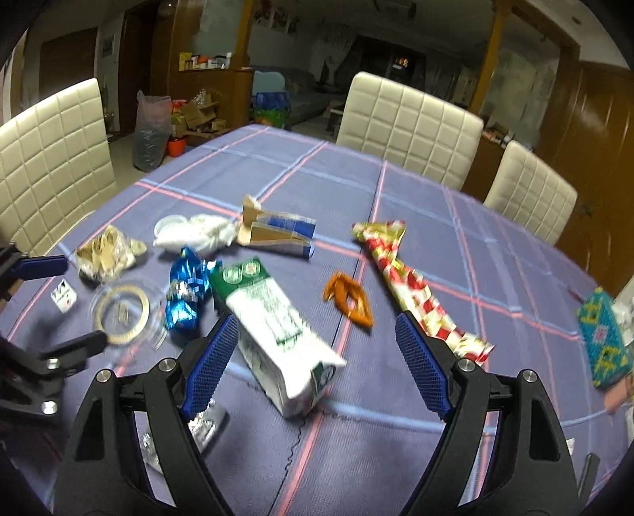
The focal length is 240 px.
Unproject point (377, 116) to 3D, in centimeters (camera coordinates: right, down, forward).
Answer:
(16.1, -36.7, 56.2)

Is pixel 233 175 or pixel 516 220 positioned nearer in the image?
pixel 233 175

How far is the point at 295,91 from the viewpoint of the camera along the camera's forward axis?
3.757 metres

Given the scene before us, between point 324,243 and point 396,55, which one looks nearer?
point 324,243

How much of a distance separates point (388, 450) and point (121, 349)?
0.217 metres

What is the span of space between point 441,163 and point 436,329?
0.566m

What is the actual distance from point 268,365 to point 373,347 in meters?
0.100

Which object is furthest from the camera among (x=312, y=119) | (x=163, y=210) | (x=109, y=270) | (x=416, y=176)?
(x=312, y=119)

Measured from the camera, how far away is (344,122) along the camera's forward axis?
1.922 feet

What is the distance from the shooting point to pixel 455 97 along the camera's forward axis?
3315 mm

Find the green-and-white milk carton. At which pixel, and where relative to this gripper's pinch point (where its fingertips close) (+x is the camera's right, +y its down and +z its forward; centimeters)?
[277, 329], offset (-2.3, 0.5, 0.2)

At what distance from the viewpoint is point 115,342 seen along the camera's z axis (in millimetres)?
139

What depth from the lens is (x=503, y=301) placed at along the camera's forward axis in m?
0.264

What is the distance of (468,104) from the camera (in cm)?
309.2

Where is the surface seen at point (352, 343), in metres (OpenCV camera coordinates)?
(0.029, 0.073, 0.191)

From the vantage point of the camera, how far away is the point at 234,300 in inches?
5.65

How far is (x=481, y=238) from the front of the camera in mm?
373

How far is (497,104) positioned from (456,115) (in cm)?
198.3
